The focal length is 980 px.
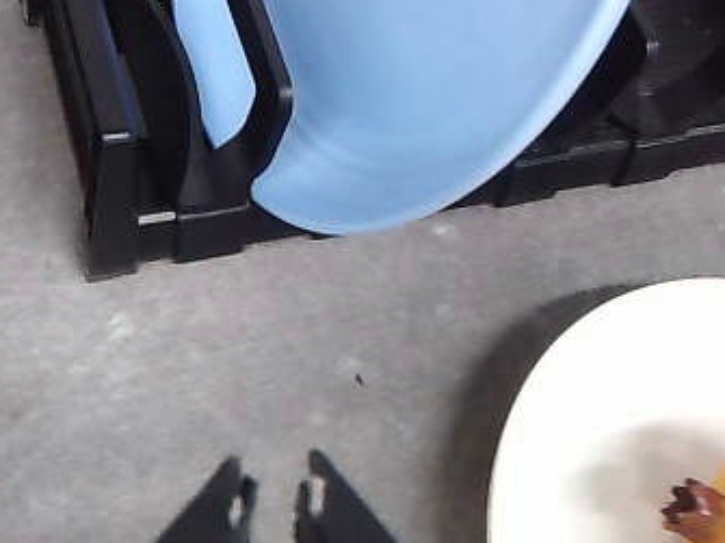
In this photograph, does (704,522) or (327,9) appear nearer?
(704,522)

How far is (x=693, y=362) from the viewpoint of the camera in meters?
0.353

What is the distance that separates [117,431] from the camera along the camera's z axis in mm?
297

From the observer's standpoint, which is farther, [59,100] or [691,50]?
[691,50]

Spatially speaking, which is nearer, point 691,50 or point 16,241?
point 16,241

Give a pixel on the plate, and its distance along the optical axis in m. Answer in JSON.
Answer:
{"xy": [594, 448], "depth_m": 0.334}

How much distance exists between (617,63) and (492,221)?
7.3cm

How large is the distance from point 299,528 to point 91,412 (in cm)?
19.8

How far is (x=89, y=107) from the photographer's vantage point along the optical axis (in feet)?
0.855

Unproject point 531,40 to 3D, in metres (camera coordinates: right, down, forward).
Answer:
(0.043, -0.059, 0.255)

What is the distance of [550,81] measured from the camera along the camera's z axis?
0.784ft

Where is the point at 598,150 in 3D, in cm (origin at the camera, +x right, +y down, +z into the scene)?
(8.7, -4.5, 37.5)

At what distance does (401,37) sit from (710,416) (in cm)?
17.1

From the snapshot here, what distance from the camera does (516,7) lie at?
0.861 ft

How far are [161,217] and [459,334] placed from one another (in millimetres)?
112

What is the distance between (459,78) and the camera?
280 millimetres

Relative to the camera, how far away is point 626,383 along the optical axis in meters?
0.342

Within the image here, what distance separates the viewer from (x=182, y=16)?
1.136 ft
